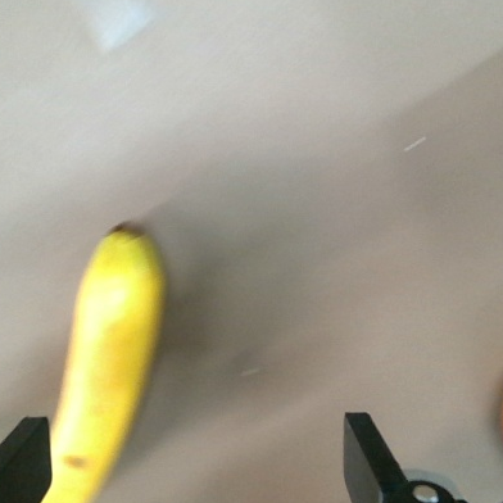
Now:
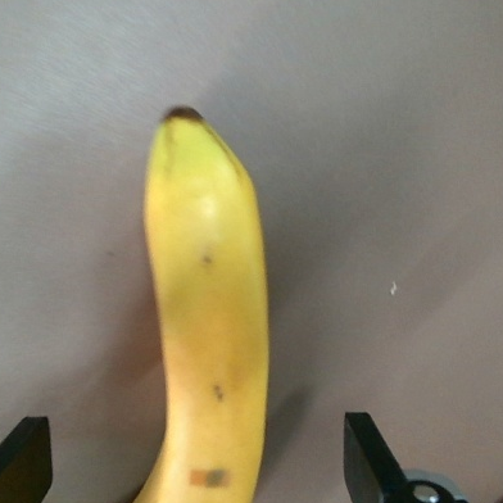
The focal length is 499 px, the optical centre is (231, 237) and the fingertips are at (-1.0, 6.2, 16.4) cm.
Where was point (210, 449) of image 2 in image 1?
[82, 444]
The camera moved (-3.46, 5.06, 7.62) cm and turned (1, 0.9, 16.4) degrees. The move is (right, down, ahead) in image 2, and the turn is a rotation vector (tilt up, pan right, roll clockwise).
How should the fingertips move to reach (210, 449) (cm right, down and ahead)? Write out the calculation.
In image 1: (82, 444)
Lens distortion: small
Without the rotation = (82, 444) rotated by (-1, -0.9, -16.4) degrees = (139, 490)
Shift in x = 139 - 210 = -71 px
Pixels from centre = 139 - 231 = -92 px
Depth = (focal length × move right - pixels from centre × move ahead) / shift = (499 × (-3.46) - (-92) × 7.62) / (-71) = (-1726.54 - (-701.04)) / (-71) = -1025.5 / (-71) = 14.4 cm
Right of the camera = (x - centre x) × depth / focal length = (210 - 231) × 14.4 / 499 = -0.6 cm
Down from the camera = (y - centre y) × depth / focal length = (449 - 237) × 14.4 / 499 = 6.1 cm
Offset = (right, down, depth) - fingertips = (-0.6, 6.1, 14.4) - (-1.0, 6.2, 16.4) = (0.4, -0.1, -2.0) cm
Between the fingers? yes
